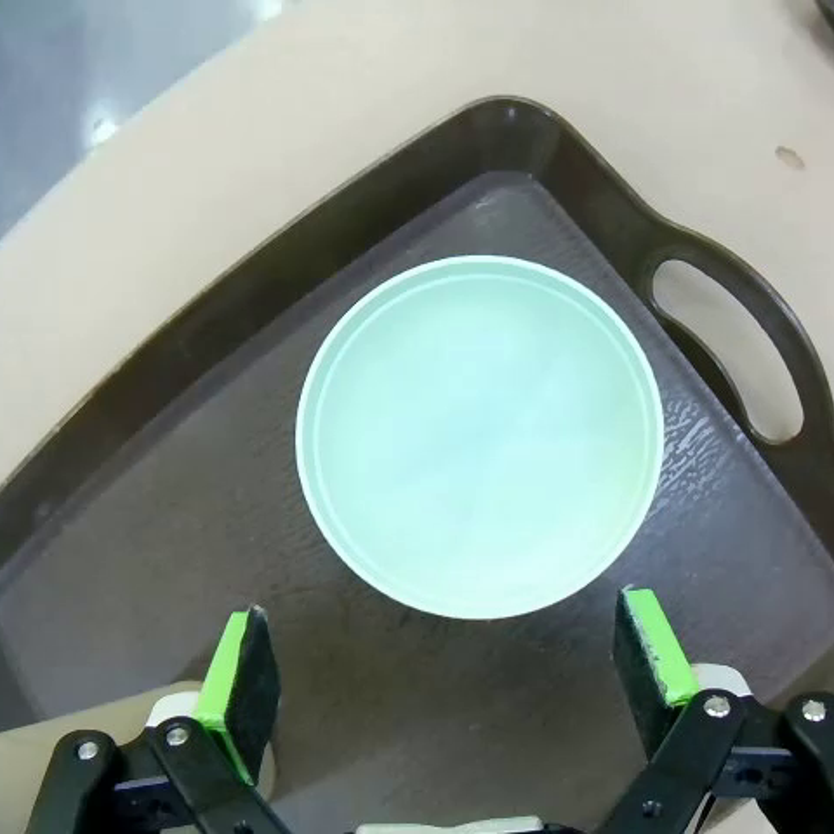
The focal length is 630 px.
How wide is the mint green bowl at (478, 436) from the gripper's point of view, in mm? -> Best guess: 113 millimeters.
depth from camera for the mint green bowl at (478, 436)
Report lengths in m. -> Estimated at 0.199 meters.
